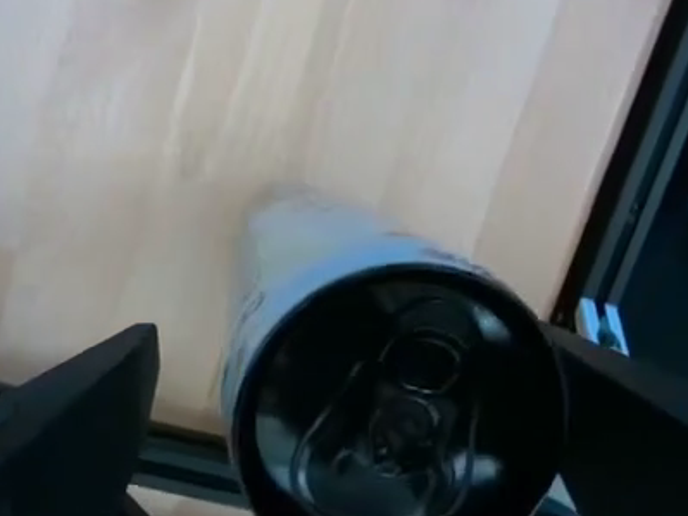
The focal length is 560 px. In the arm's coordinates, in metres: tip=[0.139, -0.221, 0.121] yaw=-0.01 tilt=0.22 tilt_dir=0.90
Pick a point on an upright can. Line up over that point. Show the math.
Upright can: at (388, 373)
Spot straight below the gripper: (332, 346)
Error right in the image ≈ 0.005 m
Error up in the image ≈ 0.003 m
Image right, in the arm's axes = (cos(yaw), sin(yaw)) = (cos(-0.01), sin(-0.01)) = (1.000, -0.010)
Image up, in the arm's axes = (-sin(yaw), cos(yaw)) = (0.010, 1.000)
Move = error right · image right + error up · image up = 0.005 · (1.000, -0.010) + 0.003 · (0.010, 1.000) = (0.005, 0.003) m
New position = tip + move = (0.139, -0.221) + (0.005, 0.003) = (0.144, -0.218) m
Length of the move = √(0.005² + 0.003²) = 0.006 m
Lined up already (within 0.02 m)? 0.006 < 0.02, so yes
